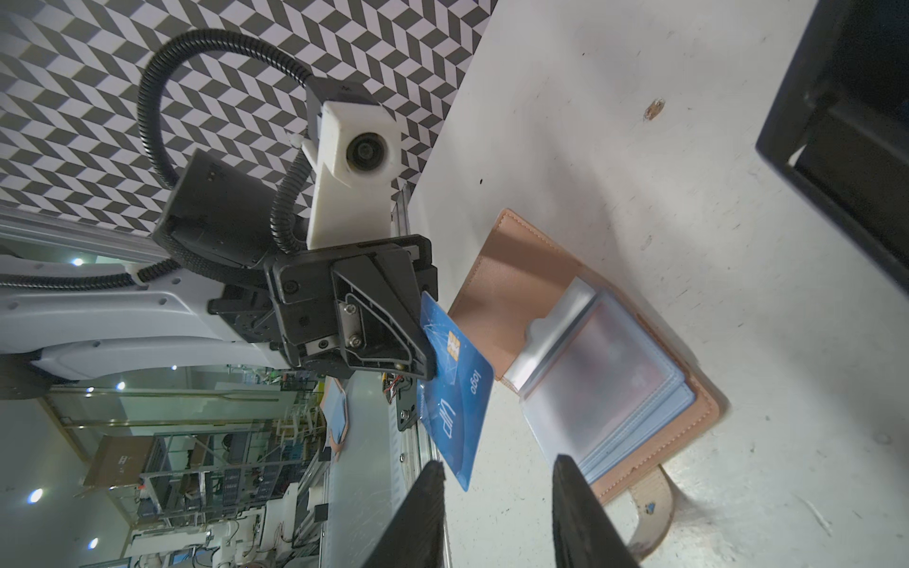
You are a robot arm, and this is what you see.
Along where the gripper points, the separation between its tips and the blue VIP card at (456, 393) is 3.7cm.
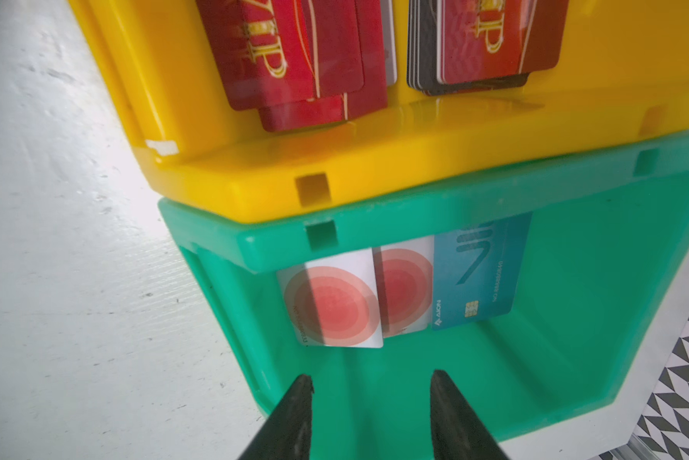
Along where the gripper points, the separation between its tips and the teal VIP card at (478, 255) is 6.4cm.
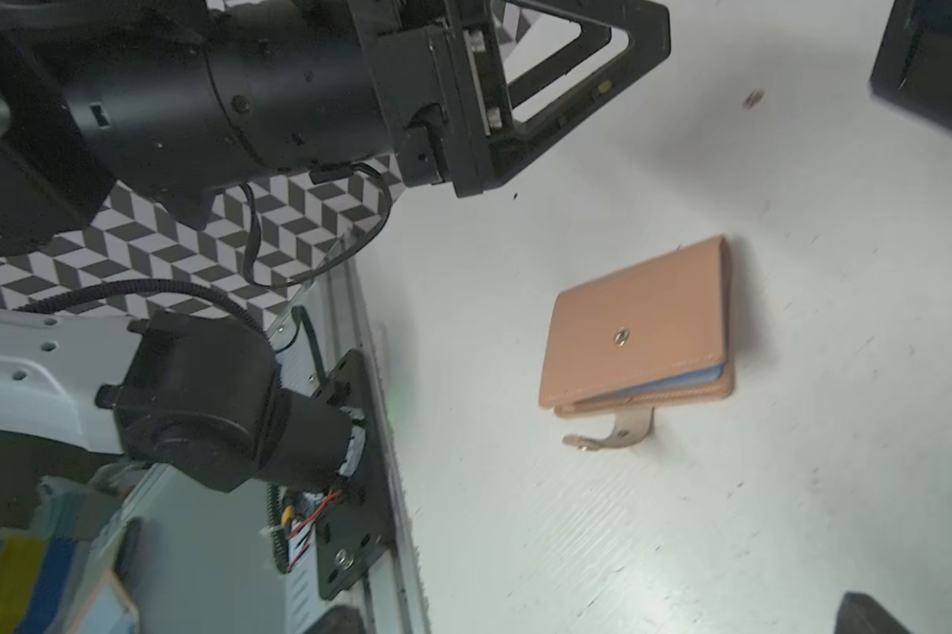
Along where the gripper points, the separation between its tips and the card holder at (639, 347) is 15.5cm.
